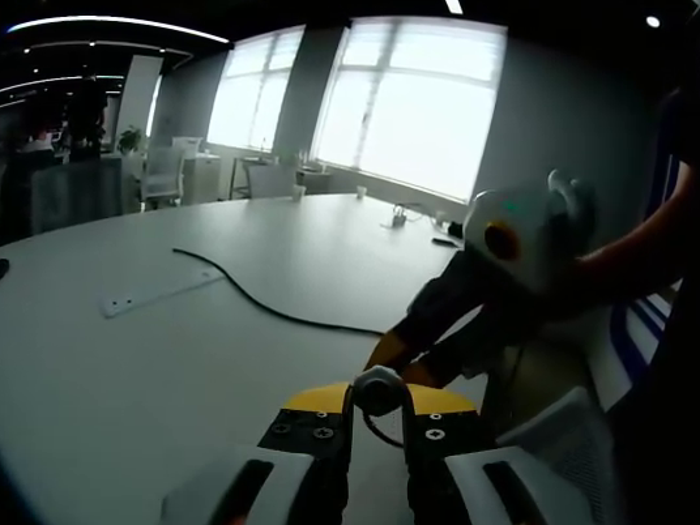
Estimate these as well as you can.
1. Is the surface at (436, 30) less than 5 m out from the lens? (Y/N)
Y
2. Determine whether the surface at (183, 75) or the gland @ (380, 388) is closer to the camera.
the gland @ (380, 388)
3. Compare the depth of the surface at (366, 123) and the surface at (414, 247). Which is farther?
the surface at (366, 123)
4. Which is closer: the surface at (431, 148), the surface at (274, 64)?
the surface at (431, 148)
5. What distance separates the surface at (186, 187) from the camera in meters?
approx. 3.04 m
